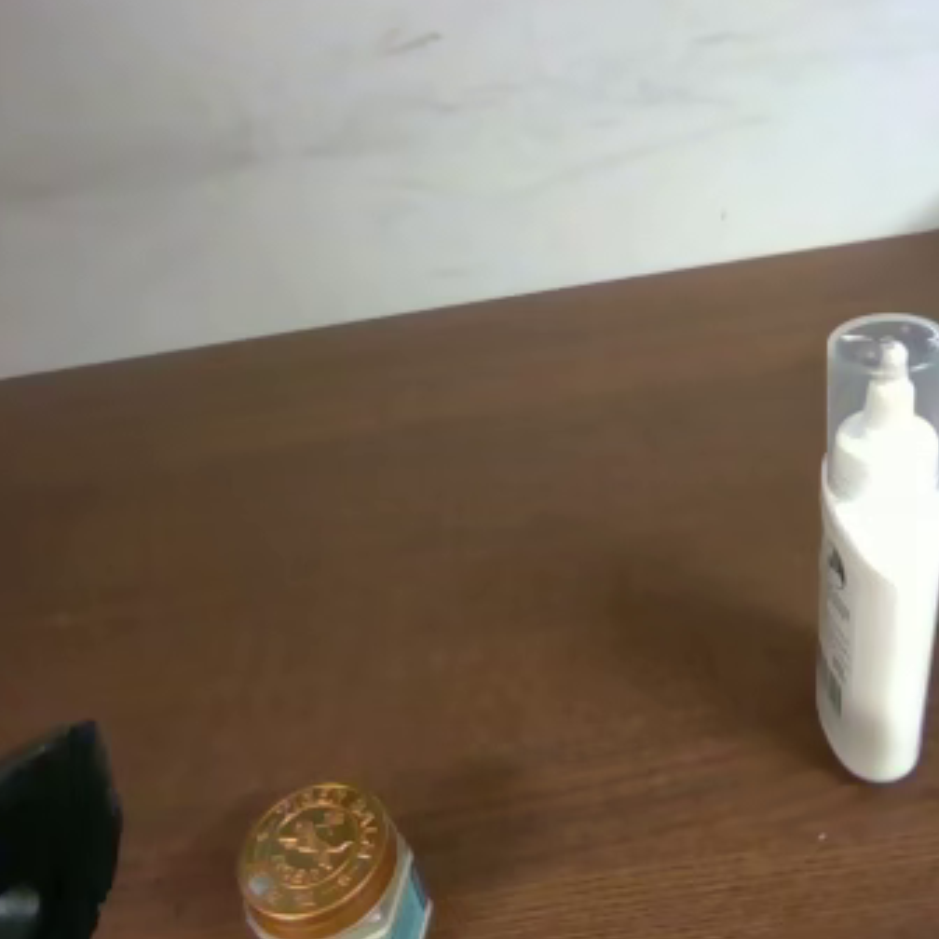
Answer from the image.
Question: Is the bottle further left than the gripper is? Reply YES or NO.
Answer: NO

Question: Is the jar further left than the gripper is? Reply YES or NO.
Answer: YES

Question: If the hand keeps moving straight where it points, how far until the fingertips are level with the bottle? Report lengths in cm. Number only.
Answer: 11.8

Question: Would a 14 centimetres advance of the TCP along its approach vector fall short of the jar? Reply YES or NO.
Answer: NO

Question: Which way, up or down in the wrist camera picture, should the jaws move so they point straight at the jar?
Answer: down

